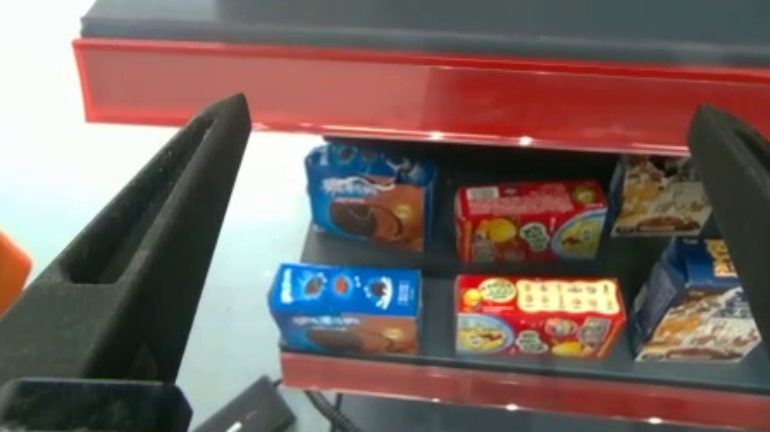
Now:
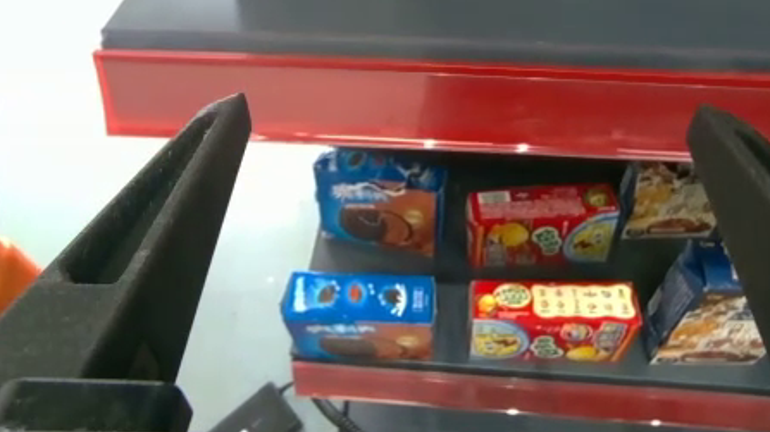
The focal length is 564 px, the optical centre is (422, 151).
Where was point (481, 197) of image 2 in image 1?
[470, 192]
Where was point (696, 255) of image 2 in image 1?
[679, 252]
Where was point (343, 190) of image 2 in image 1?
[334, 184]
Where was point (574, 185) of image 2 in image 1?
[563, 181]
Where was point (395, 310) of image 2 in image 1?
[380, 303]
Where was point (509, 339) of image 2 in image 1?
[493, 334]
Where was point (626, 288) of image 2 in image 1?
[611, 284]
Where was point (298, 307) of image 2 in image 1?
[285, 298]
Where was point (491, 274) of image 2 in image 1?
[479, 269]
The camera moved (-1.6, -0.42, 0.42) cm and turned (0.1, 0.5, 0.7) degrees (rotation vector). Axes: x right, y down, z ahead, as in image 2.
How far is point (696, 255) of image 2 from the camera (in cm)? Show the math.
Match in image 1: (679, 252)
Lens distortion: small
Corrected for the turn = (679, 252) rotated by (-0.1, -0.5, -0.7) degrees = (674, 250)
Shift in x = 674 - 696 = -22 px
Pixels from centre = 674 - 422 = 252 px
Depth = (focal length * move right - pixels from centre * move ahead) / shift = (564 * (-1.6) - 252 * 0.42) / (-22) = (-902.4 - 105.84) / (-22) = -1008.24 / (-22) = 45.8 cm
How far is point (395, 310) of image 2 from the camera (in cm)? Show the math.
Match in image 1: (380, 303)
Lens distortion: small
Corrected for the turn = (380, 303) rotated by (-0.1, -0.5, -0.7) degrees = (377, 305)
Shift in x = 377 - 395 = -18 px
Pixels from centre = 377 - 422 = -45 px
Depth = (focal length * move right - pixels from centre * move ahead) / shift = (564 * (-1.6) - (-45) * 0.42) / (-18) = (-902.4 - (-18.9)) / (-18) = -883.5 / (-18) = 49.1 cm
